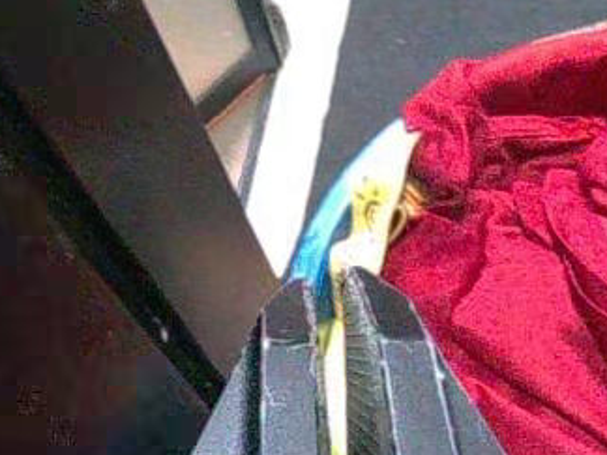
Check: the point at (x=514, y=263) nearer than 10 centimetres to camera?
No
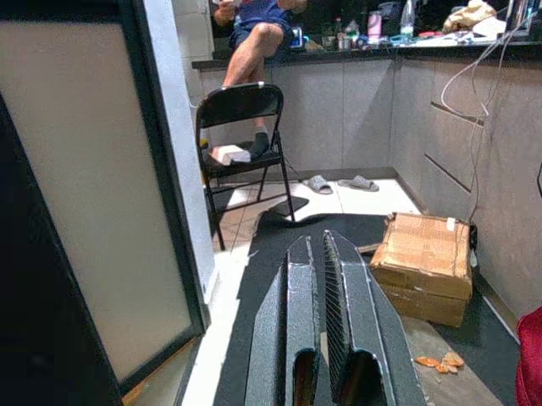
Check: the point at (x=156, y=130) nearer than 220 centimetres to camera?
Yes
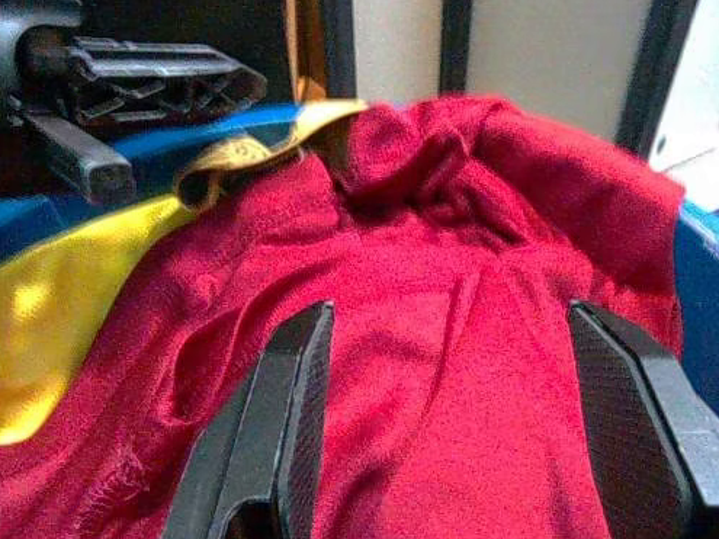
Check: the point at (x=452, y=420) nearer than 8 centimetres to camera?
No
